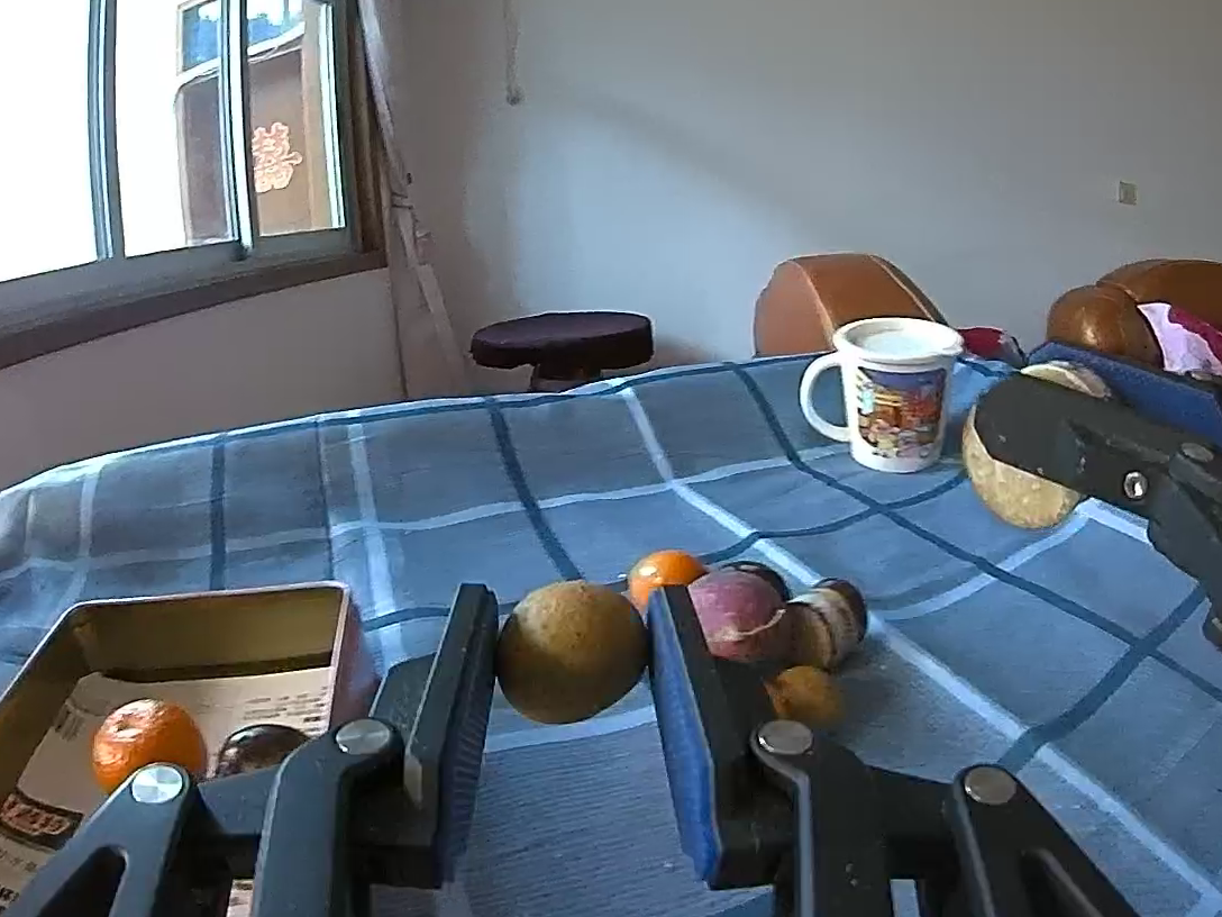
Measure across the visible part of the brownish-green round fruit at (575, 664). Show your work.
Actual size ≈ 2.3 cm
Edges: (538, 589), (599, 711)
Apparent size = sqrt((599 - 538)^2 + (711 - 589)^2) = 136 px
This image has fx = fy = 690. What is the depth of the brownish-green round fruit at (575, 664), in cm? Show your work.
Distance = focal length * actual size / apparent size = 690 * 2.3 / 136 = 11.7 cm
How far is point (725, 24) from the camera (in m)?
2.241
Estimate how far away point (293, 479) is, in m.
0.449
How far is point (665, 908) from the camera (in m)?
0.167
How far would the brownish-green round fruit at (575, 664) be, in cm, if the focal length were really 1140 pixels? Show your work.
Distance = focal length * actual size / apparent size = 1140 * 2.3 / 136 = 19.3 cm
